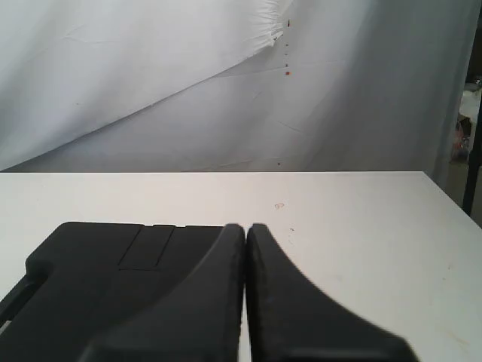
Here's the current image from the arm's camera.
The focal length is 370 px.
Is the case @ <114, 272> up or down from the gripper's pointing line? Down.
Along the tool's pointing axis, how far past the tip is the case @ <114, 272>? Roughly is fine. 20 cm.
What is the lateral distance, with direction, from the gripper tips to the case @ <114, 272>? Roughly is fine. Left 12 cm.
